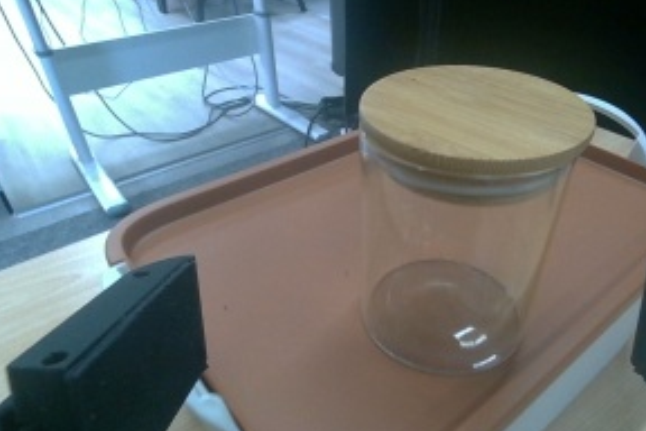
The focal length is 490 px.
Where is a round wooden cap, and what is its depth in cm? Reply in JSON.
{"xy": [467, 120], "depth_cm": 13.4}
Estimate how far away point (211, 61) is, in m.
1.813
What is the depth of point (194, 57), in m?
1.746
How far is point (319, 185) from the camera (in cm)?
26.4
